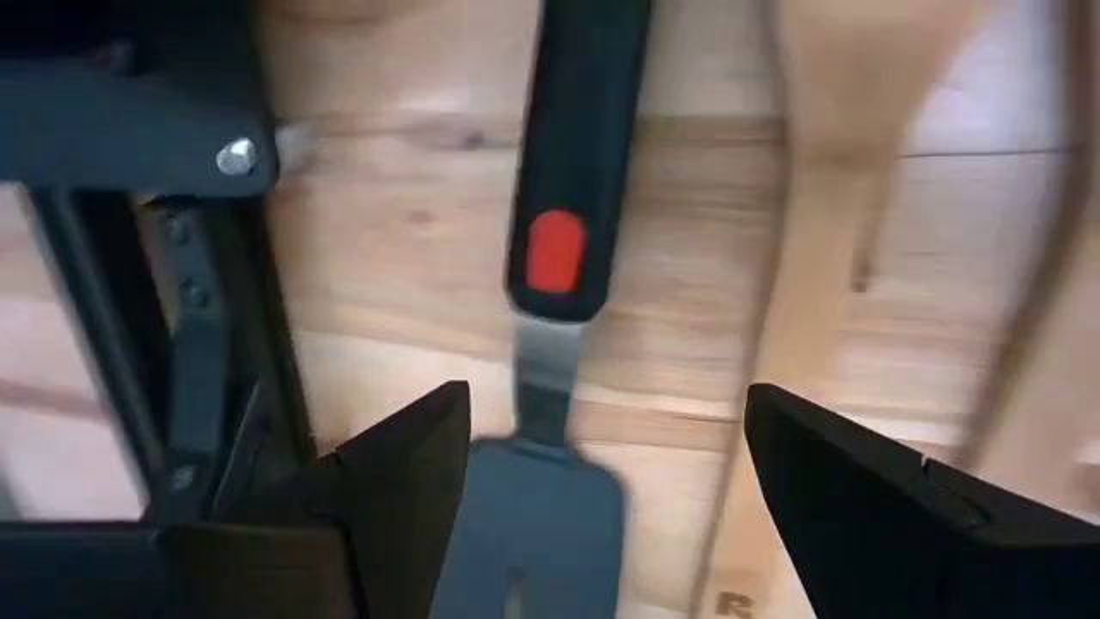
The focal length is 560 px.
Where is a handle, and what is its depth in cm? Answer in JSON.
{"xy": [571, 183], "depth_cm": 12.6}
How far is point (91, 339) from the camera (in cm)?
18.5
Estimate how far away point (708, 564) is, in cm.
20.6
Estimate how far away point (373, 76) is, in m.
0.15
